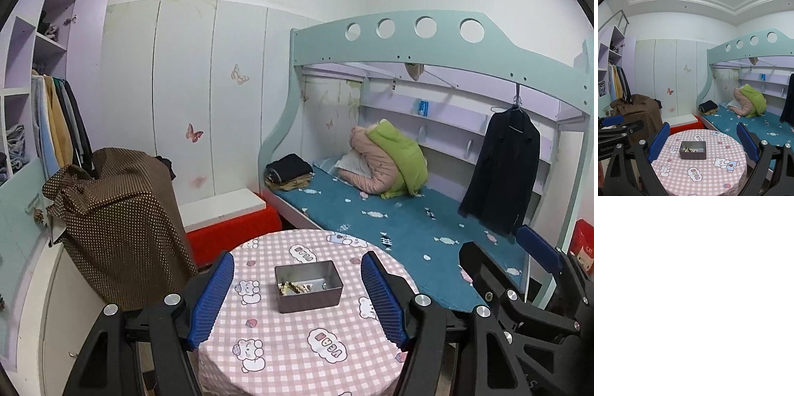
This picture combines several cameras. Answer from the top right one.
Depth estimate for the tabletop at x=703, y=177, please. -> about 314 millimetres
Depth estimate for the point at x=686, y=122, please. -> about 1513 millimetres
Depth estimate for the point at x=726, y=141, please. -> about 564 millimetres
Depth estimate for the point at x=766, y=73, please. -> about 1434 millimetres
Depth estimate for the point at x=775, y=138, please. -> about 735 millimetres
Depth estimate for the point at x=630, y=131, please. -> about 102 millimetres
